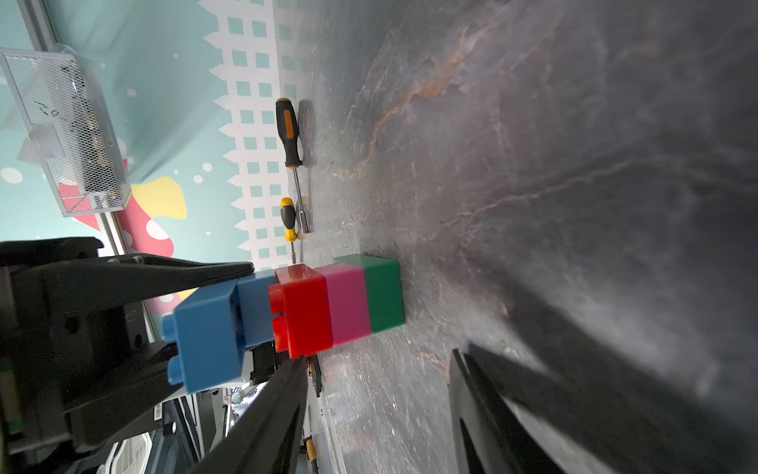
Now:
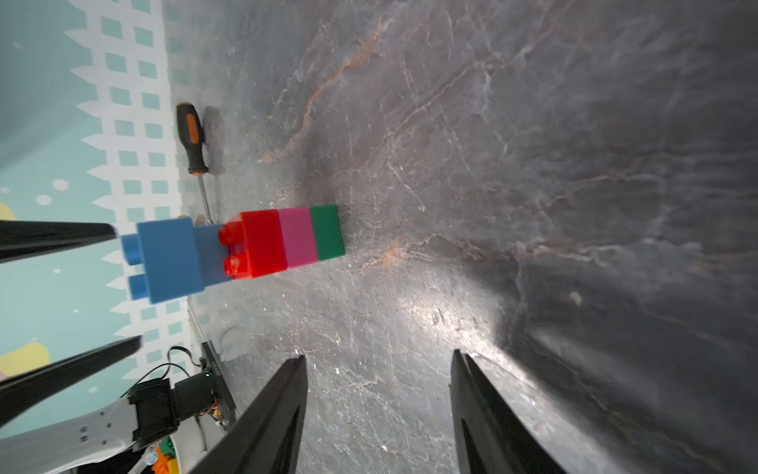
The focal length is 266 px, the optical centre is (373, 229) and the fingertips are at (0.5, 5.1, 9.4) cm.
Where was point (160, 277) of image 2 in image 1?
[195, 365]
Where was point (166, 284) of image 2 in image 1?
[199, 373]
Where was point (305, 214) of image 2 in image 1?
[359, 277]
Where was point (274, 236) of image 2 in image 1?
[320, 307]
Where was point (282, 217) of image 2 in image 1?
[329, 283]
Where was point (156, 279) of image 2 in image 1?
[191, 368]
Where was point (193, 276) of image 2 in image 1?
[226, 362]
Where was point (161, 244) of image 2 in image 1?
[196, 328]
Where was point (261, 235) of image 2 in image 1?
[303, 307]
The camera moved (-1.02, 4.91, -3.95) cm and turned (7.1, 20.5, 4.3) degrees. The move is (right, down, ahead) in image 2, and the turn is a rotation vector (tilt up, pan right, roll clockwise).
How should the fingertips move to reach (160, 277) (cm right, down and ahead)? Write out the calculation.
In image 1: (195, 365)
Lens distortion: small
With the camera's turn undone = (195, 365) rotated by (-7.1, -20.5, -4.3) degrees = (-11, 510)
Shift in y = 510 − 277 = 233 px
Pixels from centre = 510 − 229 = 281 px
Depth = (focal length × move down − pixels from centre × move ahead) / shift = (266 × 4.91 − 281 × (-3.95)) / 233 = (1306.06 − (-1109.95)) / 233 = 2416.01 / 233 = 10.4 cm
Right of the camera ≈ -8.3 cm
Down from the camera ≈ 1.7 cm
From the fingertips = (right, down, depth) − fingertips = (-8.3, 1.7, 10.4) − (0.5, 5.1, 9.4) = (-8.8, -3.4, 1.0) cm
Between the fingers? no
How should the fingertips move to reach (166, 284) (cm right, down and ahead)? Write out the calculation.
In image 1: (199, 373)
Lens distortion: small
With the camera's turn undone = (199, 373) rotated by (-7.1, -20.5, -4.3) degrees = (-3, 522)
Shift in y = 522 − 284 = 238 px
Pixels from centre = 522 − 229 = 293 px
Depth = (focal length × move down − pixels from centre × move ahead) / shift = (266 × 4.91 − 293 × (-3.95)) / 238 = (1306.06 − (-1157.35)) / 238 = 2463.41 / 238 = 10.4 cm
Right of the camera ≈ -8.1 cm
Down from the camera ≈ 2.0 cm
From the fingertips = (right, down, depth) − fingertips = (-8.1, 2.0, 10.4) − (0.5, 5.1, 9.4) = (-8.6, -3.1, 1.0) cm
Between the fingers? no
